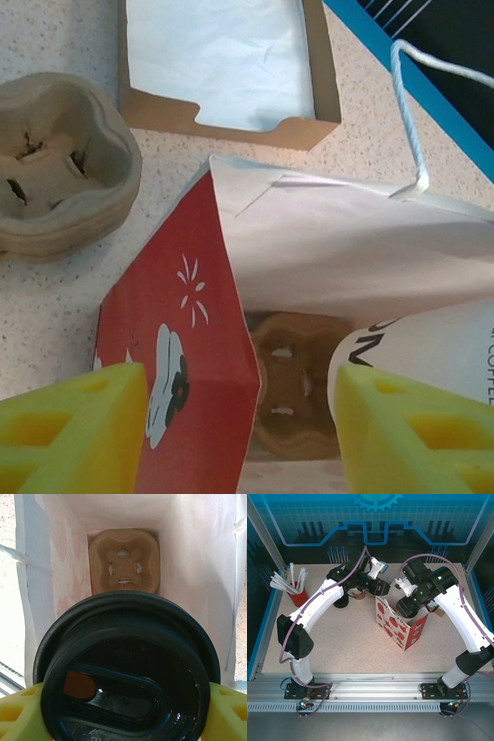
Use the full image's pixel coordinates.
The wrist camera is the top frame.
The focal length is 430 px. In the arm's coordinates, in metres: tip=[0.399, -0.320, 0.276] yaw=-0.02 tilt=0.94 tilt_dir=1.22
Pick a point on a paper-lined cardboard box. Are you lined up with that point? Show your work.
Paper-lined cardboard box: at (213, 38)
Going straight down, the gripper lands at: (230, 386)
Gap right in the picture ≈ 0.064 m, ignoring height (the point only appears left of the landing spot because of the viewpoint)
Gap up in the picture ≈ 0.340 m
Picture right, in the arm's axes = (cos(yaw), sin(yaw)) = (cos(-0.02), sin(-0.02)) = (1.000, -0.020)
Picture up, in the arm's axes = (-sin(yaw), cos(yaw)) = (0.020, 1.000)
Move = gap right × picture right + gap up × picture up = 0.064 × (1.000, -0.020) + 0.340 × (0.020, 1.000) = (0.071, 0.339) m
Goal = tip + move = (0.399, -0.320) + (0.071, 0.339) = (0.470, 0.019) m
Length of the move = √(0.071² + 0.339²) = 0.346 m
Lined up (within 0.02 m)? 0.346 ≥ 0.02, so no
